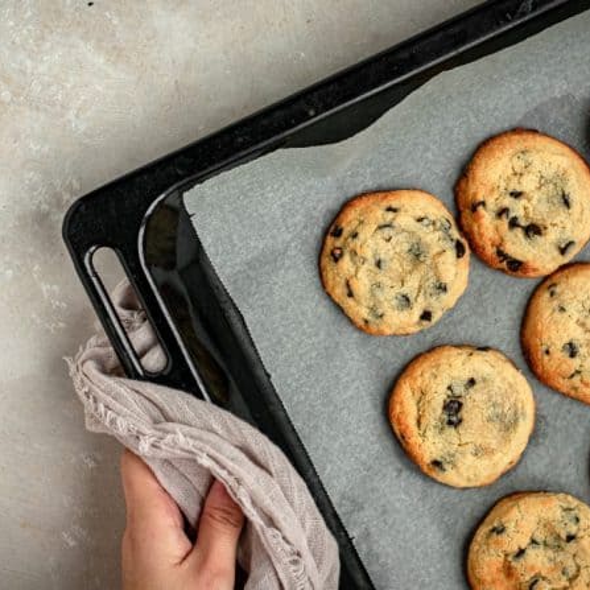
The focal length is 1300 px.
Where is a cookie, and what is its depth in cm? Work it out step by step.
Pixel: (393, 262)
Edge pixels: (321, 275), (466, 248)
Span in the image = √((466 − 321)² + (275 − 248)²) = 147 px
Physical span ≈ 7.9 cm
Depth = focal length × physical span ÷ span in the image = 1300 × 7.9 ÷ 147 = 69.9 cm
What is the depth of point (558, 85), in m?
0.702
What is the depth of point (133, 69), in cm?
76.6
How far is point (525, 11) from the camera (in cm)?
68.1
